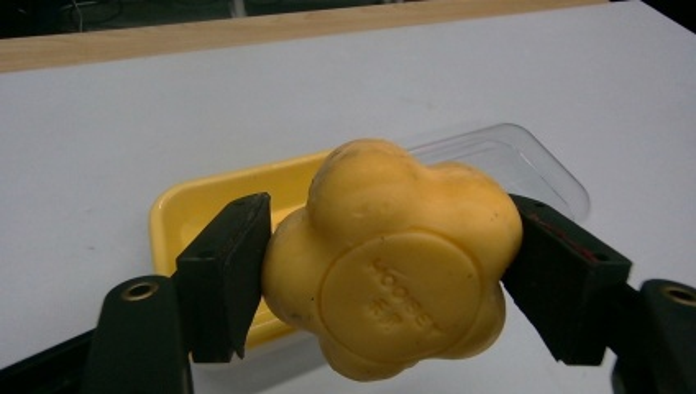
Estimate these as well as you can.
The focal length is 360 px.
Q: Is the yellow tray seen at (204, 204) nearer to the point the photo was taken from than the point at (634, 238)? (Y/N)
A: Y
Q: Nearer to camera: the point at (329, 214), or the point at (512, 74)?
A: the point at (329, 214)
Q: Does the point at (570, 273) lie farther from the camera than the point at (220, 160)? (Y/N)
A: N
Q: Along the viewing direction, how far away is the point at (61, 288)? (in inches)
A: 10.8 inches
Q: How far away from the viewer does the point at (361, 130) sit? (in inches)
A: 16.5 inches
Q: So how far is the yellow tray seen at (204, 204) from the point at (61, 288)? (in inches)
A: 4.8 inches
